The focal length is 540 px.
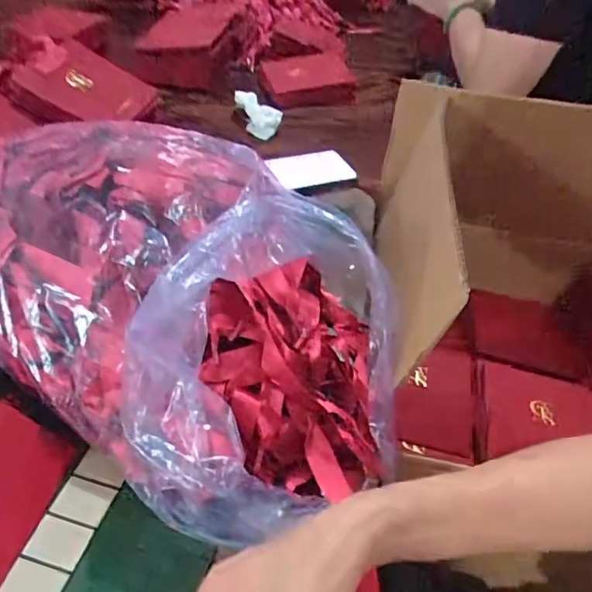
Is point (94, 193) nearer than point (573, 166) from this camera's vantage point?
Yes

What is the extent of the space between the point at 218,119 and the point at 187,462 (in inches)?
26.94

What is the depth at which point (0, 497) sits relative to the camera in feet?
1.220

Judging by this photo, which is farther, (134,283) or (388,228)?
(388,228)

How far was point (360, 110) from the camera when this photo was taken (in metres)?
0.866

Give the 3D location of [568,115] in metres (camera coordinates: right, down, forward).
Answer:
(0.295, -0.195, 0.583)

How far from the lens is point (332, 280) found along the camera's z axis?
54.5 cm

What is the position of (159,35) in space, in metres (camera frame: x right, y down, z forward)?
(-0.336, -0.641, 1.324)

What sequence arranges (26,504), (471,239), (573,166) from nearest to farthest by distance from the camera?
(26,504) → (573,166) → (471,239)

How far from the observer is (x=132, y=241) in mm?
424

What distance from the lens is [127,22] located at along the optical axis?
4.410 feet

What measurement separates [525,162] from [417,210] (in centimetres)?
14.2

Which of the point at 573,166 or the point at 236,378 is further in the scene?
the point at 573,166

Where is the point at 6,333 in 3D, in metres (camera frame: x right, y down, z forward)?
(-0.224, 0.029, 0.417)

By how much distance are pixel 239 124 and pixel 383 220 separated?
32.3 cm

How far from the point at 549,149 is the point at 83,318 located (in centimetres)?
52.1

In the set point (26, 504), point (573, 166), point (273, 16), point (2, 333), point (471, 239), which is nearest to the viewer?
point (26, 504)

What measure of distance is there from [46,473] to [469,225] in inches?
21.93

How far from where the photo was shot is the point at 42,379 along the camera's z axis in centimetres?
40.0

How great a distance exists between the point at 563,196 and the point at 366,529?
0.538 m

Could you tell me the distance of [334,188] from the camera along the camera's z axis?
70.3 cm

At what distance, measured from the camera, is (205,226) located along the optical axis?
0.419 metres

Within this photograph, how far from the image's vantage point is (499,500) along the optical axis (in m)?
0.326
